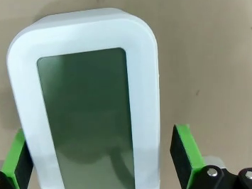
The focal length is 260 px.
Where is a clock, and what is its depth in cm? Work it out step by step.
Pixel: (86, 105)
Endpoints: (19, 115), (159, 111)
Size in pixels = sqrt((159 - 19)**2 + (115 - 111)**2) = 140 px
Real size ~ 6.9 cm
Depth = focal length * real size / size in pixels = 260 * 6.9 / 140 = 12.8 cm
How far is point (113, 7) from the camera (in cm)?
15.2
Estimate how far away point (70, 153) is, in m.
0.128
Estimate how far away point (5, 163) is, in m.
0.108
